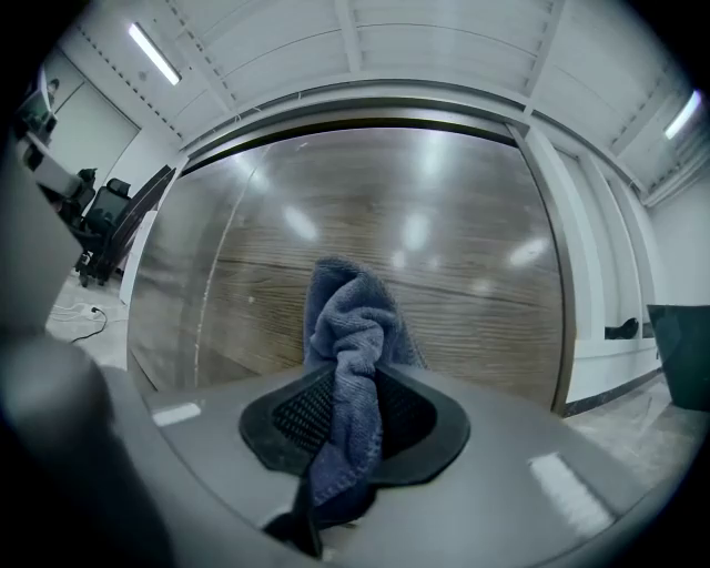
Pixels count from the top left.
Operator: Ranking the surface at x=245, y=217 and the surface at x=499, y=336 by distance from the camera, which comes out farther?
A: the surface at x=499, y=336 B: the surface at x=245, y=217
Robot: B: the surface at x=245, y=217
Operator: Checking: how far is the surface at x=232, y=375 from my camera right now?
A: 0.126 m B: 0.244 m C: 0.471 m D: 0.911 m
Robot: A: 0.126 m
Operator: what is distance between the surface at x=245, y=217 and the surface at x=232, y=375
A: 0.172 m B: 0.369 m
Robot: A: 0.172 m
